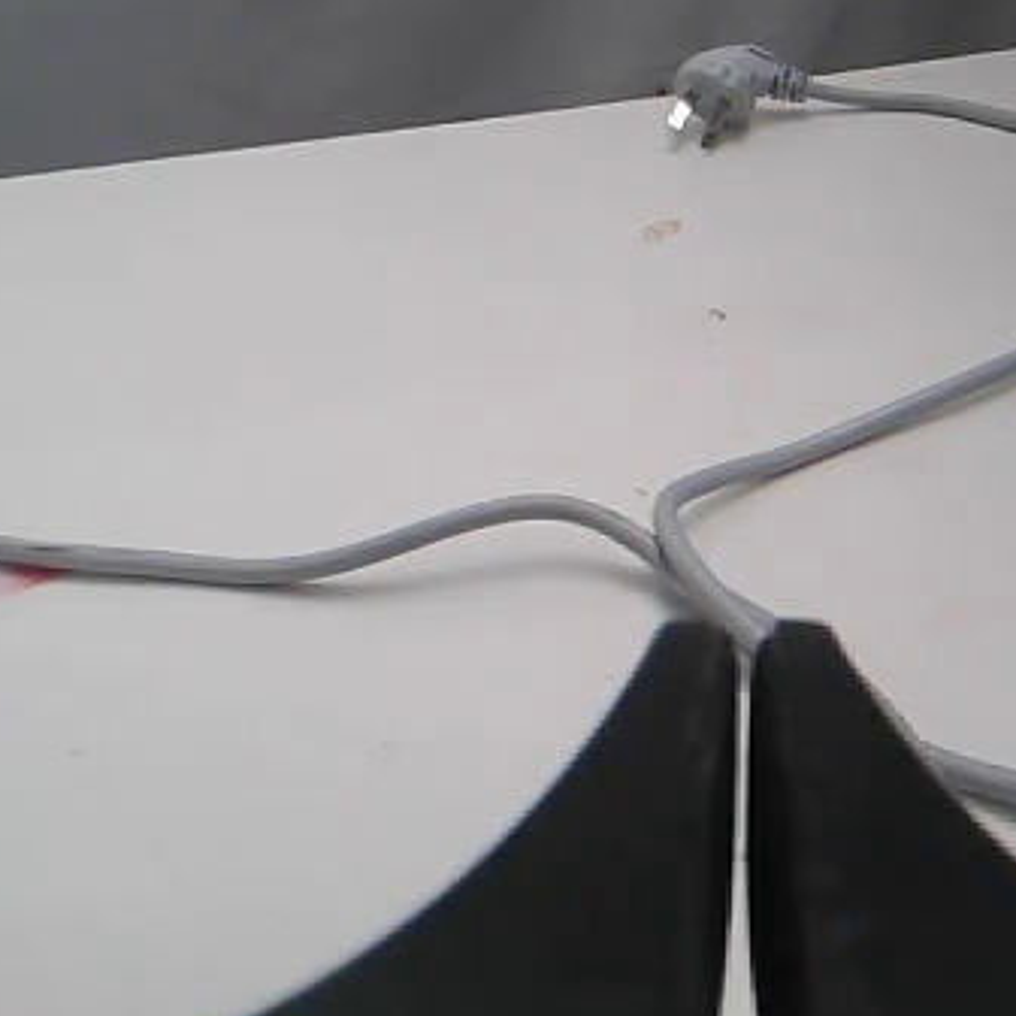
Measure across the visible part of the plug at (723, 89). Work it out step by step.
Real size ~ 5.2 cm
Opposite edges: (670, 117), (778, 61)
Size in the image = sqrt((778 - 670)**2 + (117 - 61)**2) = 122 px
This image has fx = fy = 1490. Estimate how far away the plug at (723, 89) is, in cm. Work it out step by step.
Depth = focal length * real size / size in the image = 1490 * 5.2 / 122 = 63.5 cm
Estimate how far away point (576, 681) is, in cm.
36.6
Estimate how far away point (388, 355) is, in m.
0.505
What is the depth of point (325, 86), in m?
0.937
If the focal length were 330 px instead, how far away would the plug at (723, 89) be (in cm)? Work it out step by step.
Depth = focal length * real size / size in the image = 330 * 5.2 / 122 = 14.1 cm
